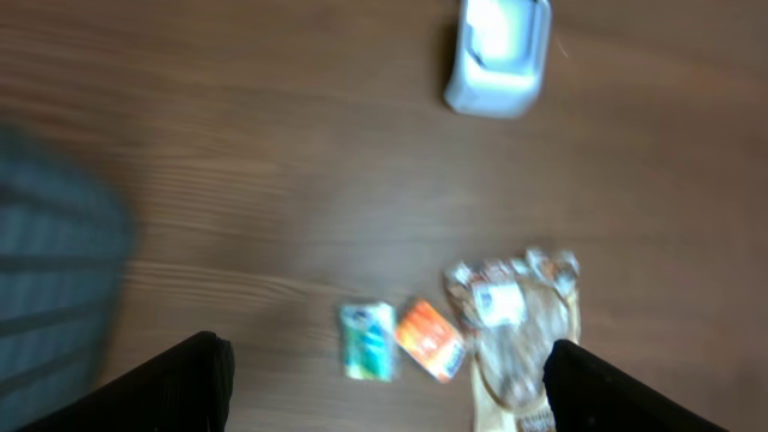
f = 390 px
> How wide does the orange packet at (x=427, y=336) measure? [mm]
50 millimeters
